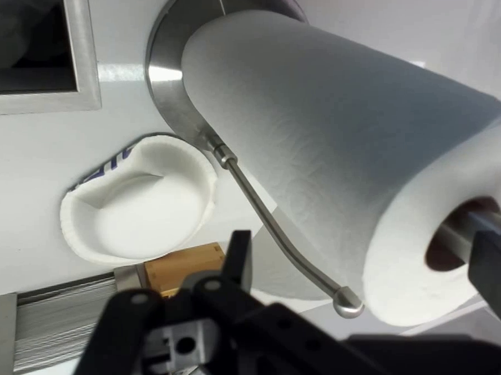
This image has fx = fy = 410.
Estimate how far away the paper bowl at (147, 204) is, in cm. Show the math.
Physical span: about 15.8 cm
Edge pixels: (77, 255), (206, 158)
Span in the image = sqrt((206 - 77)^2 + (255 - 158)^2) = 161 px
Depth = focal length * physical span / span in the image = 410 * 15.8 / 161 = 40.2 cm
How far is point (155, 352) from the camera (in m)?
0.108
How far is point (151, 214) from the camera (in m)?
0.394
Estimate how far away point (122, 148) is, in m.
0.388
